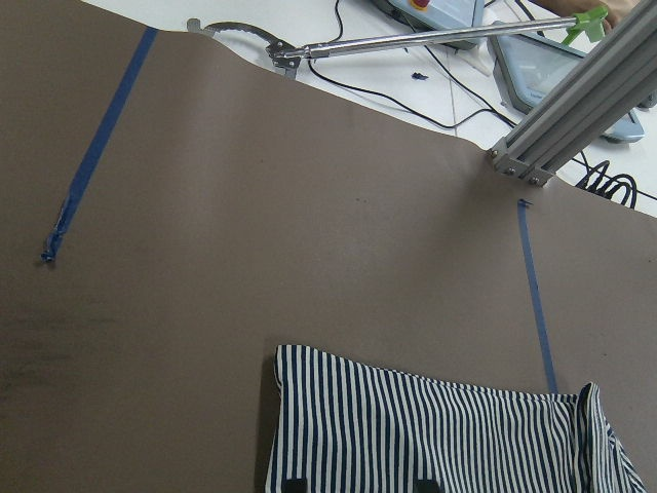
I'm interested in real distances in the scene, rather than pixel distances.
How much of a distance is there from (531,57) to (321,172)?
65.9cm

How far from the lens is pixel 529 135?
0.477 metres

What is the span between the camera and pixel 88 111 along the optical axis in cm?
36.6

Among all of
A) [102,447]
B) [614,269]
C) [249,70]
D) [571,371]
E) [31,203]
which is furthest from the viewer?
[614,269]

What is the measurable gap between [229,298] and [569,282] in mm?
343

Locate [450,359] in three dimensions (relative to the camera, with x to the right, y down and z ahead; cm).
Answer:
(9.6, 8.8, 37.9)

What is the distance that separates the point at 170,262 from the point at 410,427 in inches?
7.89

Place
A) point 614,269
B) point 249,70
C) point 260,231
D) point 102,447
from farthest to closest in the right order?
1. point 614,269
2. point 249,70
3. point 260,231
4. point 102,447

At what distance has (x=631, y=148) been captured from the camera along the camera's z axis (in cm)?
89.0

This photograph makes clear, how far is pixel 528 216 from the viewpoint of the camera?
50.8cm

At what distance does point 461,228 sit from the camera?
1.503 ft

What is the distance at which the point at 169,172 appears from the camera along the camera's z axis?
36.6 centimetres

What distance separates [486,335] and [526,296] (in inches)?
2.84

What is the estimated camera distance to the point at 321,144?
44.4 cm

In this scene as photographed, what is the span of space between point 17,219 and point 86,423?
13.9 centimetres

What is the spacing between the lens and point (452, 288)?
0.415 metres

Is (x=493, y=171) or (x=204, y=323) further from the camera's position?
(x=493, y=171)

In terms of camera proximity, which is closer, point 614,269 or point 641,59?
point 641,59

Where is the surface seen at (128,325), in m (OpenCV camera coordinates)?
(-0.125, 0.048, 0.299)

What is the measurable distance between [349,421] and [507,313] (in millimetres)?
190

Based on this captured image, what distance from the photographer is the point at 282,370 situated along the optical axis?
1.039ft

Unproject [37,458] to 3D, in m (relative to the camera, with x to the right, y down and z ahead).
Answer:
(-0.152, 0.110, 0.248)
